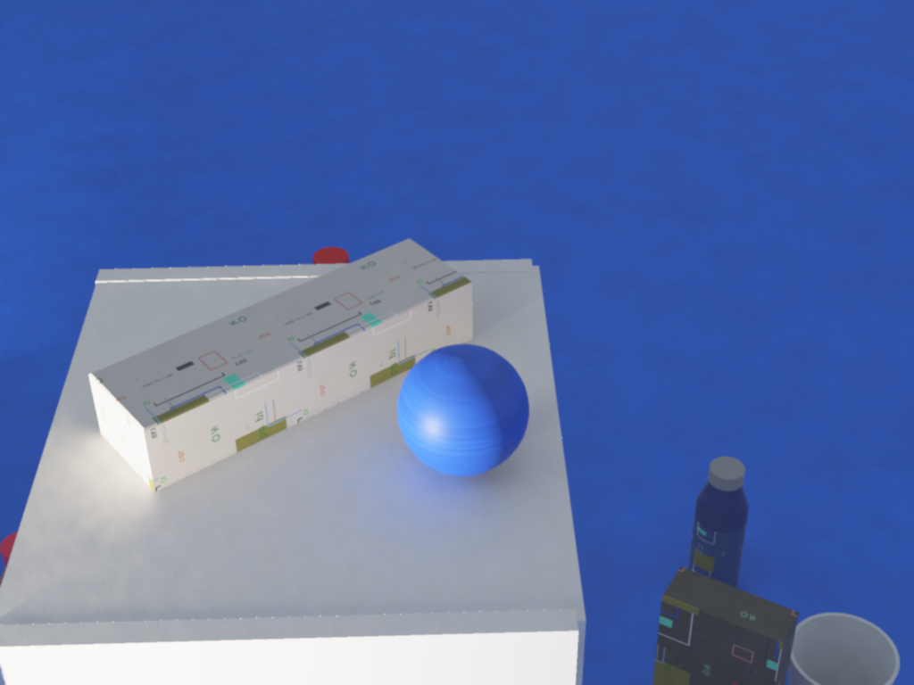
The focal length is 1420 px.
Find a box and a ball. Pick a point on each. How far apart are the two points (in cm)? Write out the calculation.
Box: pixel (279, 361), depth ~ 62.7 cm
Ball: pixel (463, 409), depth ~ 58.1 cm
Gap across the image ~ 8.3 cm
Depth gap = 62.7 - 58.1 = 4.6 cm
Total distance = sqrt(gap across the image**2 + depth gap**2) = sqrt(8.3**2 + 4.6**2) = 9.5 cm
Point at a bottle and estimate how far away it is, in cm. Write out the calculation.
Position in the image: (720, 523)
Edge pixels: (695, 516), (745, 524)
Apparent span = sqrt((745 - 695)**2 + (524 - 516)**2) = 51 px
True span ~ 4.3 cm
Depth = focal length * true span / apparent span = 1420 * 4.3 / 51 = 119.7 cm
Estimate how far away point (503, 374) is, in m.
0.593
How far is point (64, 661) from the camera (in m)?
0.547
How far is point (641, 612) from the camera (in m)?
1.263
